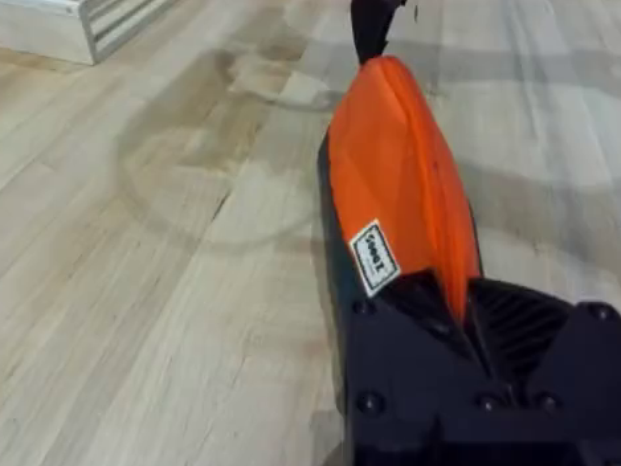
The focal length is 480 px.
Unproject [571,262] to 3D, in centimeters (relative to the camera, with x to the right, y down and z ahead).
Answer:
(17.0, 1.9, 30.5)

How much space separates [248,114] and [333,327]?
0.710 feet

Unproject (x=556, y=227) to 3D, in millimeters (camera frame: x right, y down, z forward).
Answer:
(173, -4, 329)

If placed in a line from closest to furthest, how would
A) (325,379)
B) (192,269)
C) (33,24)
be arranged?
(325,379) → (192,269) → (33,24)

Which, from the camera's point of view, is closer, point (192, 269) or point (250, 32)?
point (192, 269)

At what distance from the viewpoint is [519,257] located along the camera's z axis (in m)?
0.306

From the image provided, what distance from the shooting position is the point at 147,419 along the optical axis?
0.225 meters

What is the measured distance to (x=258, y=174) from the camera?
0.352 metres

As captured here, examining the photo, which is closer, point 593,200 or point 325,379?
point 325,379

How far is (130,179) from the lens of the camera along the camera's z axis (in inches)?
13.38

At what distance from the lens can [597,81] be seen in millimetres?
488

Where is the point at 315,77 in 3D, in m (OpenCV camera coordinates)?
(0.005, -0.146, 0.455)

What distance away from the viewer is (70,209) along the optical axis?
31.6 cm

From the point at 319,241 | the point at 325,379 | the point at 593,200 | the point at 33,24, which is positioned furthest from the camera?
the point at 33,24

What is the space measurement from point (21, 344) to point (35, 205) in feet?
0.345

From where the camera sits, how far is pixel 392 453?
0.096m

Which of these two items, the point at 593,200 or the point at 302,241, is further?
the point at 593,200

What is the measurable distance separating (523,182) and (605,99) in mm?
188

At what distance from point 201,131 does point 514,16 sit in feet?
1.463

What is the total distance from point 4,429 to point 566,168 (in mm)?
399

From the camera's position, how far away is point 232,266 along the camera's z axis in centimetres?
29.0

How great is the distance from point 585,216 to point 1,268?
378 millimetres

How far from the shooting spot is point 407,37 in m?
0.530
